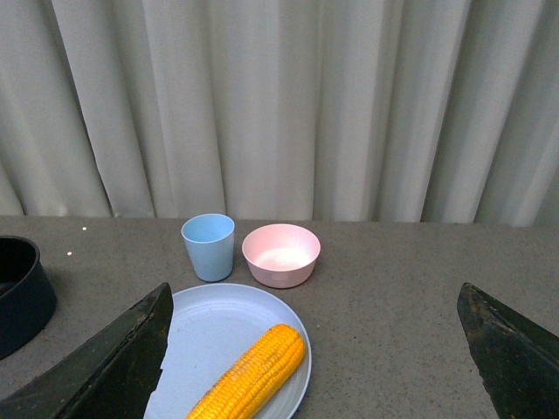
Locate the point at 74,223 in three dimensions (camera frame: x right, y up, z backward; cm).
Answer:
(-40.0, -2.0, -67.3)

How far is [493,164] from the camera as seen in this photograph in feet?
2.099

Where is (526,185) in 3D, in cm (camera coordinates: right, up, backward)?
(44.6, 5.1, -62.5)

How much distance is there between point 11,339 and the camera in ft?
1.368

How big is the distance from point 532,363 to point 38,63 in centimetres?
68.4

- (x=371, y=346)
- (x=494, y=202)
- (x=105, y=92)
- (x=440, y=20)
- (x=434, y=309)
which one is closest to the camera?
(x=371, y=346)

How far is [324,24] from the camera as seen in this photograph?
53.4cm

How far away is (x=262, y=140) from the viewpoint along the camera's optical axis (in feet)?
1.968

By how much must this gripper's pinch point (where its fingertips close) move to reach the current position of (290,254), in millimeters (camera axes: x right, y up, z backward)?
(9, -45, -480)

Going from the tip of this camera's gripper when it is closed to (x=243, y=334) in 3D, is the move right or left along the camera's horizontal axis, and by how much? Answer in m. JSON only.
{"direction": "left", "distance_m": 0.054}

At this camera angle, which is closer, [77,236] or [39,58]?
[39,58]

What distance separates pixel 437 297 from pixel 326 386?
221 millimetres

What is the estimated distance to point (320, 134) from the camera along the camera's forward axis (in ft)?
2.040

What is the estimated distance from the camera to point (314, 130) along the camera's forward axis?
60.6 cm

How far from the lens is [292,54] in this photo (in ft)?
1.737

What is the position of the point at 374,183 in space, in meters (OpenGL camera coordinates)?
(0.182, 0.058, -0.671)

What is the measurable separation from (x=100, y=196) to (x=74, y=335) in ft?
1.020

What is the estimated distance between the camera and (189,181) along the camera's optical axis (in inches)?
25.19

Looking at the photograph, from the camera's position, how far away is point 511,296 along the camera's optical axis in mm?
500

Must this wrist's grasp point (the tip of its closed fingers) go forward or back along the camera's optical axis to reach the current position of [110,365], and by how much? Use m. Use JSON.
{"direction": "back", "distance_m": 0.031}

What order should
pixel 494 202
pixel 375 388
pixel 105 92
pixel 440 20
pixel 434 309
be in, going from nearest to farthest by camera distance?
pixel 375 388 < pixel 434 309 < pixel 440 20 < pixel 105 92 < pixel 494 202

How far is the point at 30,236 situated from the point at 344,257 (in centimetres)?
57.5

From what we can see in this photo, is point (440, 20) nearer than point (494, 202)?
Yes

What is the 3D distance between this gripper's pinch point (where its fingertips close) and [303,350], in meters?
0.307

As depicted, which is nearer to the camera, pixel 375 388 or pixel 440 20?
pixel 375 388

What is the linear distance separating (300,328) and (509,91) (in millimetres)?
493

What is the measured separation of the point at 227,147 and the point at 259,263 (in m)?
0.216
